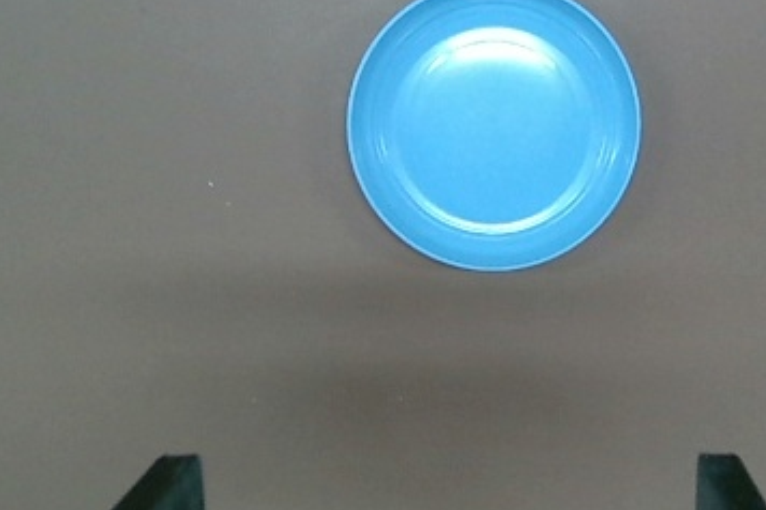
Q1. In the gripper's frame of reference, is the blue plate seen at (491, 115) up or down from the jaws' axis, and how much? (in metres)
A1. 0.055 m up

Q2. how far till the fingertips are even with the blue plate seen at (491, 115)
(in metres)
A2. 0.420 m

